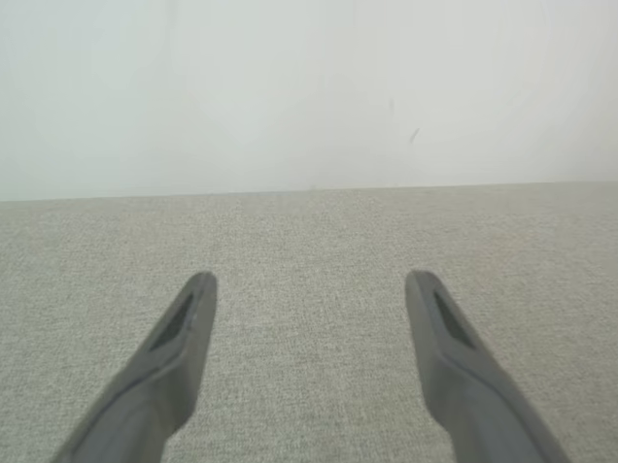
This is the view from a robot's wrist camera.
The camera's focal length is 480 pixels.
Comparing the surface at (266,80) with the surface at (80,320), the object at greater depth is the surface at (266,80).
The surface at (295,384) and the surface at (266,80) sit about 16 in from each other.
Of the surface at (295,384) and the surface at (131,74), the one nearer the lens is the surface at (295,384).
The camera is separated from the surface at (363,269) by 11 in.
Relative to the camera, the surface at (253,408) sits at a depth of 7 in.
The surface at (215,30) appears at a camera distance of 19 in.
